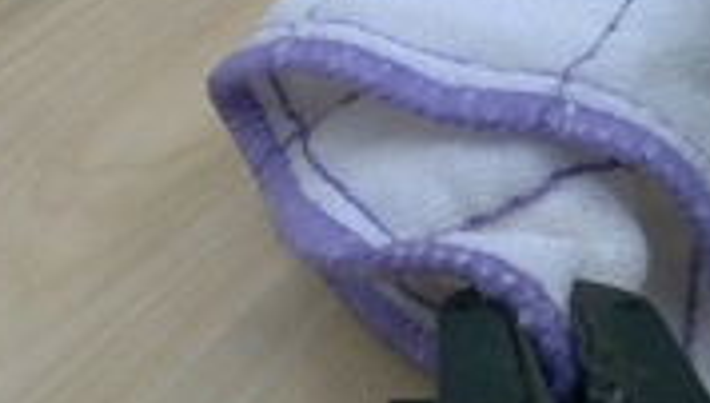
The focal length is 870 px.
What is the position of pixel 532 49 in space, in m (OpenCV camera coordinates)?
(0.021, -0.017, 0.100)

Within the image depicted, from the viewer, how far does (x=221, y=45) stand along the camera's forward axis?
8.91 inches

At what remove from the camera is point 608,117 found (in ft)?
0.310

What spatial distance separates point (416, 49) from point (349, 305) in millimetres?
71

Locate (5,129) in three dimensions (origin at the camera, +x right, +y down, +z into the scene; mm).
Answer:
(-78, -15, 210)

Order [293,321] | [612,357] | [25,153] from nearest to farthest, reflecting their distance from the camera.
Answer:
[612,357], [293,321], [25,153]

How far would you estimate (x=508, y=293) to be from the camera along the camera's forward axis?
9.6 cm

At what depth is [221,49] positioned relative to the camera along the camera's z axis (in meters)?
0.226

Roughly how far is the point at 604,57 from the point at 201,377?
0.319ft

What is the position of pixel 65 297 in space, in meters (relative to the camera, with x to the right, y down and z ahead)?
(-0.055, 0.019, 0.176)

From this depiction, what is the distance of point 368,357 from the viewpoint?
0.161m

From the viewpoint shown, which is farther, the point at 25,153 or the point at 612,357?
the point at 25,153

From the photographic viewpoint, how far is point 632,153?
0.093 metres

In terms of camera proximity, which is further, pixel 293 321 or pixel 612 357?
pixel 293 321

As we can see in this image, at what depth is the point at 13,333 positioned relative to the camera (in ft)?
0.560

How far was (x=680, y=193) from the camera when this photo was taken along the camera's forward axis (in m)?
0.095

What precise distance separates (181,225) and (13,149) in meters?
0.047

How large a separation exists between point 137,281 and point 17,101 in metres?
0.066

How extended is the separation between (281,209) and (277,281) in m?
0.047

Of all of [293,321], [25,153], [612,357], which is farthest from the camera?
[25,153]

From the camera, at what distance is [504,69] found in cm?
10.1

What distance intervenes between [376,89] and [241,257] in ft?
0.269

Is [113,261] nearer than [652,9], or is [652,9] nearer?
[652,9]
